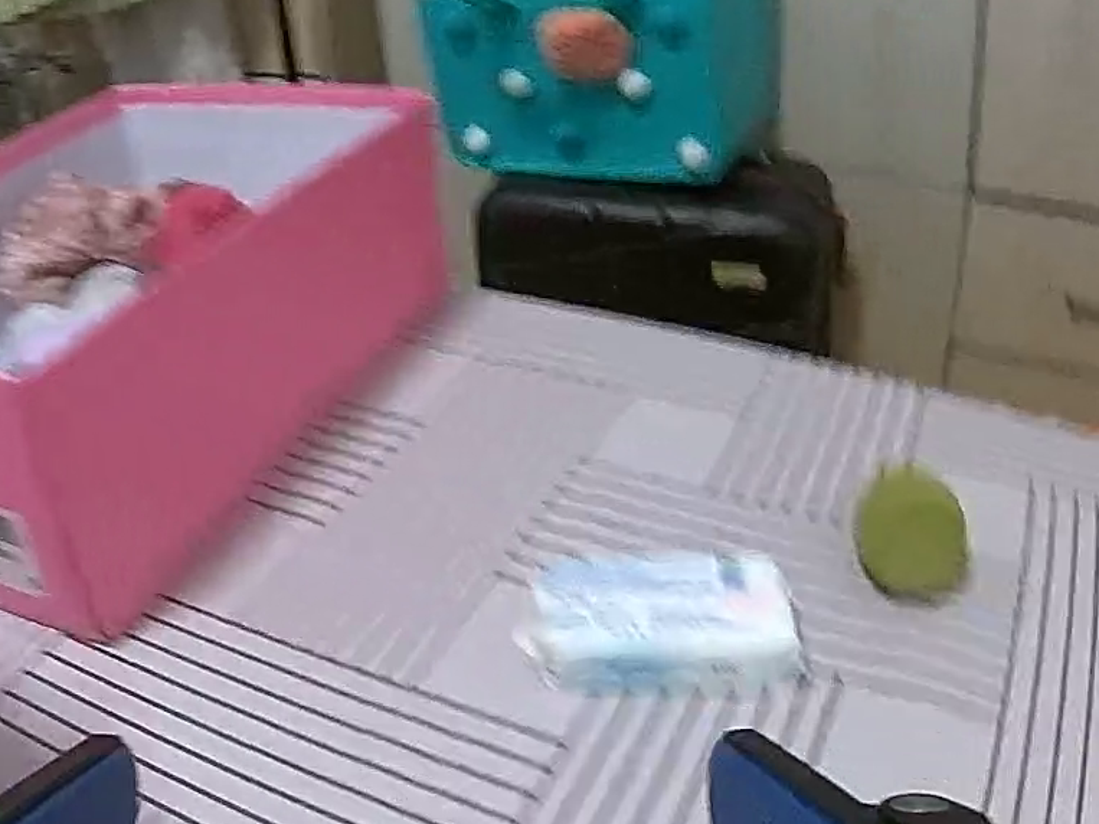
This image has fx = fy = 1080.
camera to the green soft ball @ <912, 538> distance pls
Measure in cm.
I'd say 33.2 cm.
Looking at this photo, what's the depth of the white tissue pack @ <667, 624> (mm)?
316 mm, roughly.
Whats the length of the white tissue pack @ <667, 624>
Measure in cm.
I'd say 8.4 cm.
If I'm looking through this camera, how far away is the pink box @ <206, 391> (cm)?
It's 38.4 cm away.
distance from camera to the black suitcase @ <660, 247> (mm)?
It's 970 mm away.
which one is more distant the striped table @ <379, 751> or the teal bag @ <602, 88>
Probably the teal bag.
